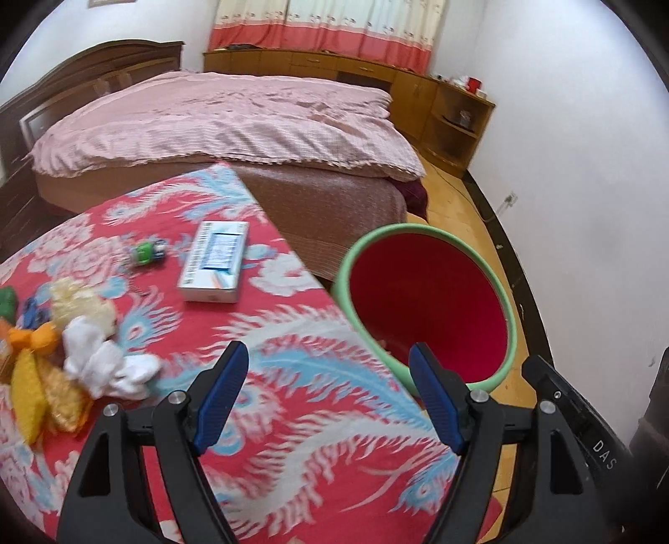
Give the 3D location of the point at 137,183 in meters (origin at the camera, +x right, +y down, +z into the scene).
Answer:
(-0.615, -0.297, 0.604)

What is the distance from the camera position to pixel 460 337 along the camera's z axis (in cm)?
37.4

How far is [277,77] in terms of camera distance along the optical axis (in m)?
1.512

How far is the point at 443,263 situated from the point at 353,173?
345 millimetres

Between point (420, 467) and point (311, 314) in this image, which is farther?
point (311, 314)

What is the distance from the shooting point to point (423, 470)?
0.135m

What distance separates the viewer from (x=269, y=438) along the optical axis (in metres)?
0.141

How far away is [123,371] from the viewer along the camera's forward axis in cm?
12.3

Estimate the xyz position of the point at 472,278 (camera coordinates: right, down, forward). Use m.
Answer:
(0.212, 0.002, 0.345)

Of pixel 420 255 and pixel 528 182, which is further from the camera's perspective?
pixel 528 182

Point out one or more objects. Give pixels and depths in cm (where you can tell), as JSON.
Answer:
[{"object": "tabletop", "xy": [293, 335], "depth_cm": 19.6}, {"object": "crumpled scraps", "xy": [84, 335]}]

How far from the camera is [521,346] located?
36.13 inches

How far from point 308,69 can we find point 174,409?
3051mm

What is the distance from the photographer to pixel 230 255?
0.214 meters

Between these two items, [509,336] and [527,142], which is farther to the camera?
[527,142]

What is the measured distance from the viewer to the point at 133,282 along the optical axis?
0.196 metres

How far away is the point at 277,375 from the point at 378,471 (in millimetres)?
100

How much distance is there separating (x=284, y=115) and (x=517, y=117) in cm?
159.9
